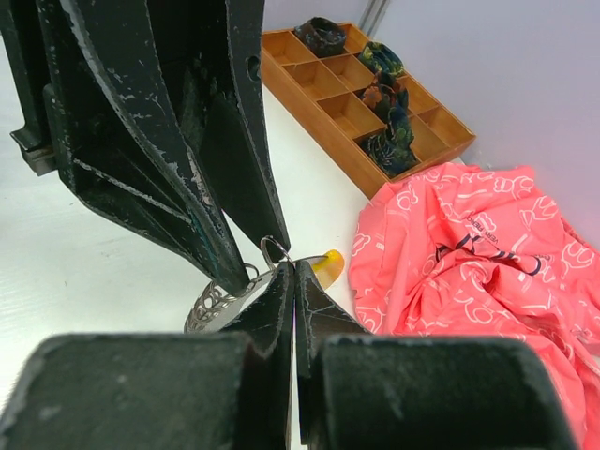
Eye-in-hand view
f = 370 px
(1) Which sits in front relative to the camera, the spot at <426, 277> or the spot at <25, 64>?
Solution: The spot at <25, 64> is closest.
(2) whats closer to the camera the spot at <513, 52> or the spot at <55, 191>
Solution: The nearer one is the spot at <55, 191>.
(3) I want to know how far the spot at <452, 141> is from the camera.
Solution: I'd say 66.1 cm.
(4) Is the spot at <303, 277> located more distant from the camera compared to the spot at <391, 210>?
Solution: no
